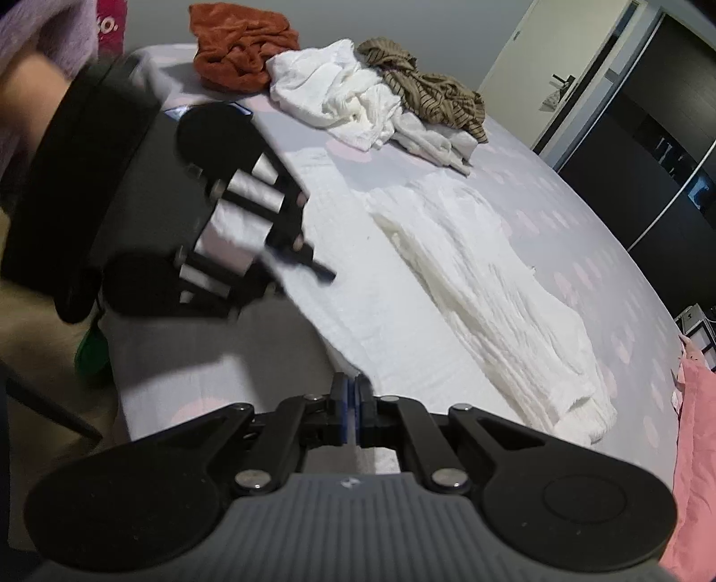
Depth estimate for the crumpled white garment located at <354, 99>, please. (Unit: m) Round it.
0.50 meters
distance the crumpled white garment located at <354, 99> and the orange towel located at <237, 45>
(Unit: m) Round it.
0.26 meters
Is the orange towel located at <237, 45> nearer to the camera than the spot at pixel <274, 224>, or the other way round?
the spot at pixel <274, 224>
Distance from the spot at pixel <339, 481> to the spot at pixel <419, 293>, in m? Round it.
0.24 meters
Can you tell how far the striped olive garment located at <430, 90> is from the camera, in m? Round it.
0.56 meters
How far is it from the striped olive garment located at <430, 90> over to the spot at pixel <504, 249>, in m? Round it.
0.36 meters
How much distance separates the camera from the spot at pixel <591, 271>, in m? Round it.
0.65 meters
